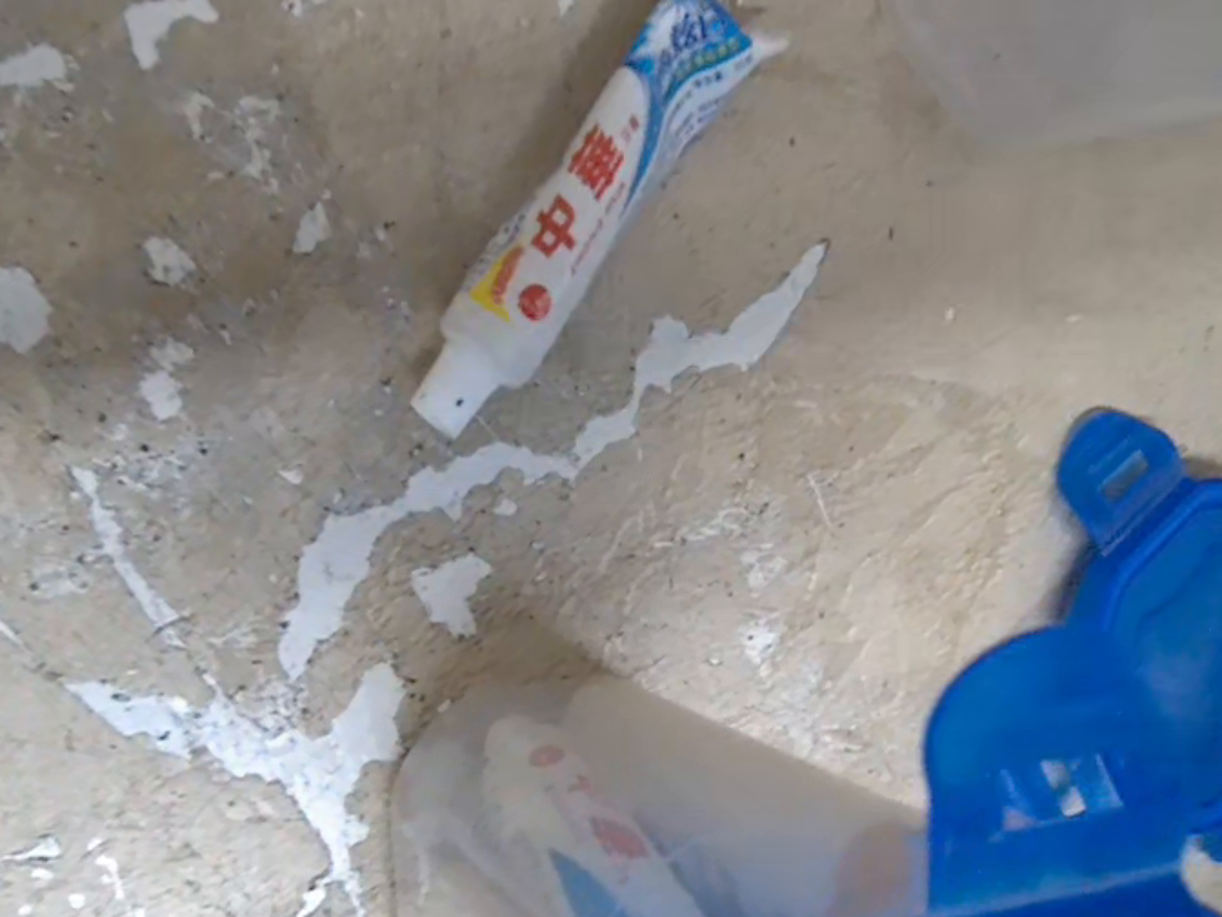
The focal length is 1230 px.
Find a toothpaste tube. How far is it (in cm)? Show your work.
Location: (686, 66)
Edge pixels: (416, 409), (726, 7)
Span in pixels = √((726 - 416)² + (409 - 7)²) = 508 px
True span ≈ 9.2 cm
Distance from the camera = focal length · true span / span in pixels = 1230 · 9.2 / 508 = 22.3 cm
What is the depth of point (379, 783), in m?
0.247
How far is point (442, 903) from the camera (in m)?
0.226
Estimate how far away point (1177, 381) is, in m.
0.312
